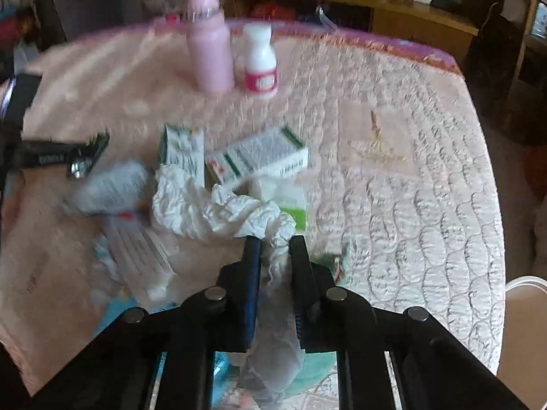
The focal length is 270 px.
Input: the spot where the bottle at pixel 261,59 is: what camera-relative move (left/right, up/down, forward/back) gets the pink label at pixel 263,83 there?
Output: Left by 0.3 centimetres / up by 2.8 centimetres / back by 2.3 centimetres
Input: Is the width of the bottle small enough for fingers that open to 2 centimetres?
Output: No
